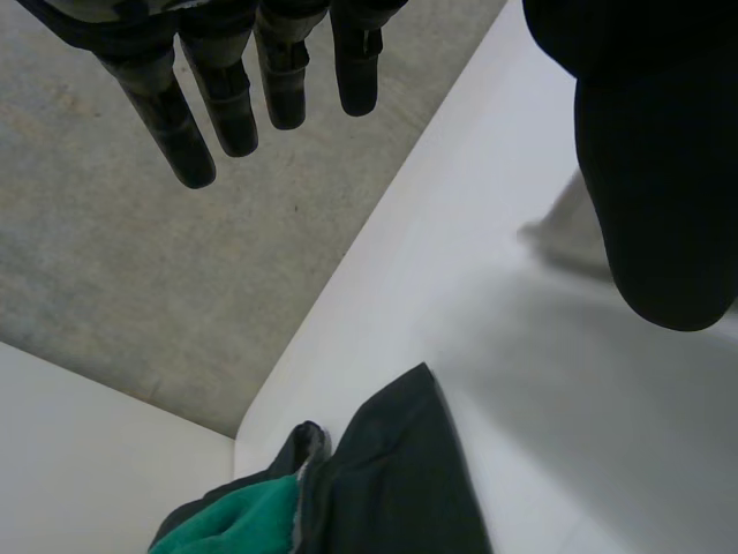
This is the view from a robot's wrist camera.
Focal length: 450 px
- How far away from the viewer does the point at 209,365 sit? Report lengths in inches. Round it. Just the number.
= 27
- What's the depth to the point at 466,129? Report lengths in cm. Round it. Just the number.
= 52
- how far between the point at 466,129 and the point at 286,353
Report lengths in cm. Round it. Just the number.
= 41
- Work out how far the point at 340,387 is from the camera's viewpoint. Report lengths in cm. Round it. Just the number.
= 44
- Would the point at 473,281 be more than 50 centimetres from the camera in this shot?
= Nope
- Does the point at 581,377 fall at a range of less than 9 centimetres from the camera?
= Nope
